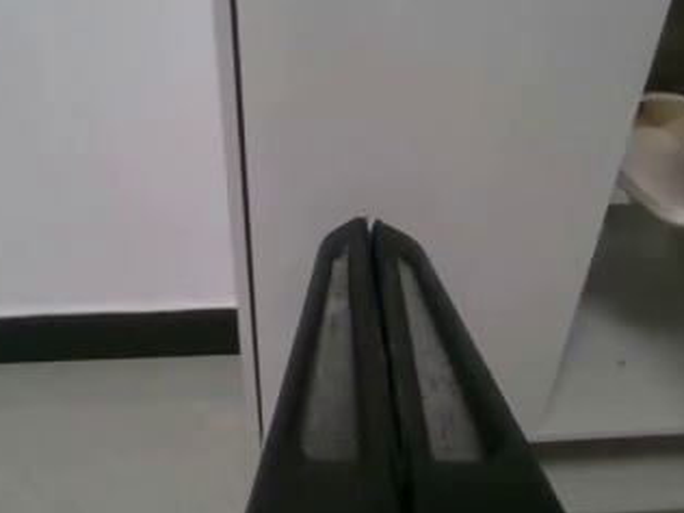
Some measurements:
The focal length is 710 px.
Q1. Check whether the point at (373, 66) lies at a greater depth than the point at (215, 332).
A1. No.

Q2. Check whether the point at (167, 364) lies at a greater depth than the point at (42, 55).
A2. Yes.

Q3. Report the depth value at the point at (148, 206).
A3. About 84.8 cm.

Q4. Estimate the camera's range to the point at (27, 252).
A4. About 86.7 cm.

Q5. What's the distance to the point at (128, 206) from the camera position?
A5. About 84.6 cm.

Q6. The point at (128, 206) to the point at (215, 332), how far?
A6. About 21.1 cm.

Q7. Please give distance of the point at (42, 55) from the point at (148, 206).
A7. About 20.6 cm.

